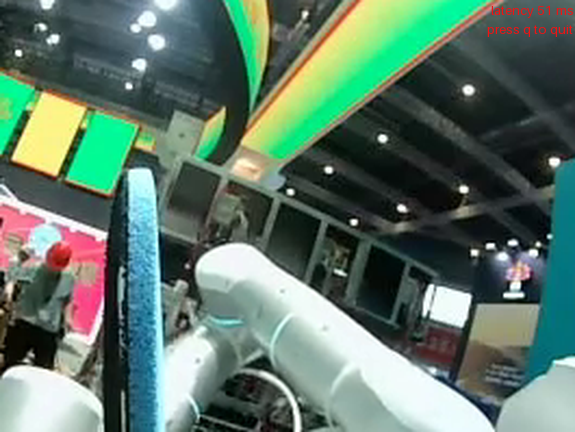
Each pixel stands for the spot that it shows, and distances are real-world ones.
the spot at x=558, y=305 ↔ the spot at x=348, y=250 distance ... 1.24 m
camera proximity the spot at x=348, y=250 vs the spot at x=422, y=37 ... The spot at x=348, y=250
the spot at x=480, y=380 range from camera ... 6.17 m
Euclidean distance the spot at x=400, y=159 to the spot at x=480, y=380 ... 3.49 m
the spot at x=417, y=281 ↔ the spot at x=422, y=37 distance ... 2.60 m
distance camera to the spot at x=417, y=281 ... 2.75 m
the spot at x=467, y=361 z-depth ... 6.46 m
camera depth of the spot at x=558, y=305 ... 2.07 m
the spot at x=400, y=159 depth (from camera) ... 6.99 m
